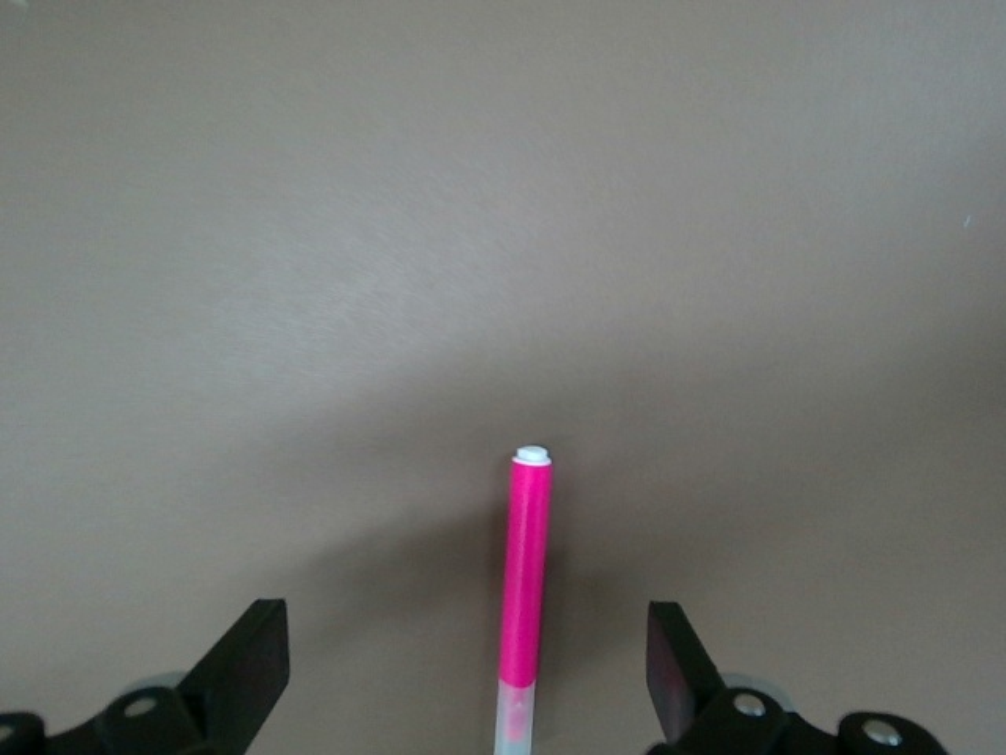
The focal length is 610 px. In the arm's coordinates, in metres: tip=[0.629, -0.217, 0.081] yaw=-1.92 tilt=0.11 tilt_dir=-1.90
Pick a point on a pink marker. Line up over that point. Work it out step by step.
Pink marker: at (532, 464)
Spot straight below the gripper: (460, 522)
Gap right in the image ≈ 0.026 m
Gap up in the image ≈ 0.027 m
Image right, in the arm's axes = (cos(yaw), sin(yaw)) = (cos(-1.92), sin(-1.92)) = (-0.342, -0.940)
Image up, in the arm's axes = (-sin(yaw), cos(yaw)) = (0.940, -0.342)
Move = gap right × image right + gap up × image up = 0.026 × (-0.342, -0.940) + 0.027 × (0.940, -0.342) = (0.016, -0.034) m
Target = tip + move = (0.629, -0.217) + (0.016, -0.034) = (0.645, -0.251) m
Distance to move = √(0.016² + (-0.034)²) = 0.038 m
Already lined up (within 0.02 m)? 0.038 ≥ 0.02, so no
